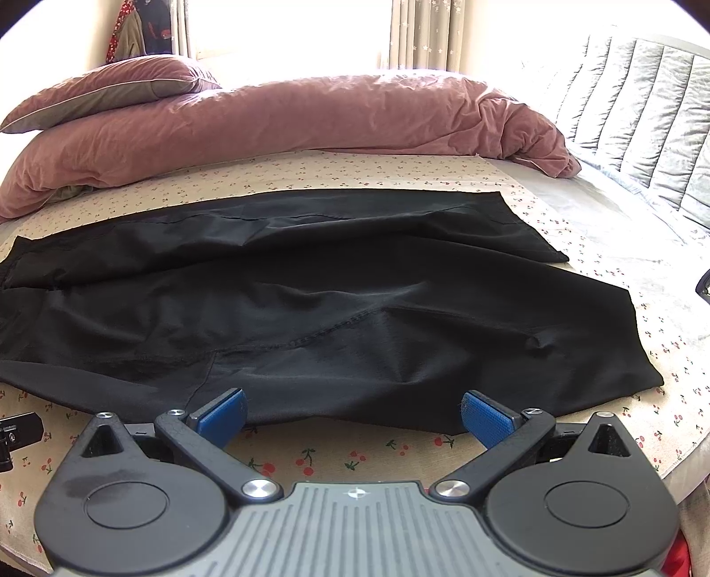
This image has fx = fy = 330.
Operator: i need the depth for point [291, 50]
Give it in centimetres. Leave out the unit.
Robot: 179.9
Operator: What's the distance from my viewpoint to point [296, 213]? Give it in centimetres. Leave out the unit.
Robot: 42.5
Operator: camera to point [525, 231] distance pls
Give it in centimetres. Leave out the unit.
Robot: 42.7
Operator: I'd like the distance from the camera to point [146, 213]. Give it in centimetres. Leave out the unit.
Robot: 41.8
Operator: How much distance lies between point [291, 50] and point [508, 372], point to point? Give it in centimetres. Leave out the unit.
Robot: 257.3
